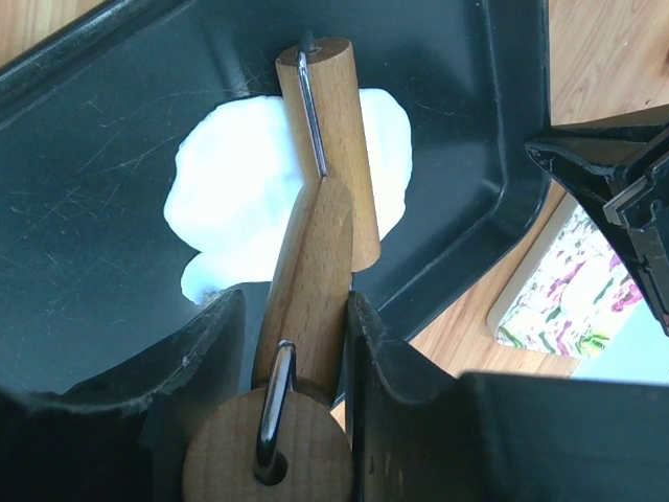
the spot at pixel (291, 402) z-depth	9.0cm.
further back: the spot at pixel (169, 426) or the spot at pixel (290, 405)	The spot at pixel (290, 405).
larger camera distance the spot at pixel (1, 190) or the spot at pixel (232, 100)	The spot at pixel (232, 100).
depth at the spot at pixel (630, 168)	20.2cm.
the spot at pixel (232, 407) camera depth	8.7cm.
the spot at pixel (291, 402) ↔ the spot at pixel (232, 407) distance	1.2cm.
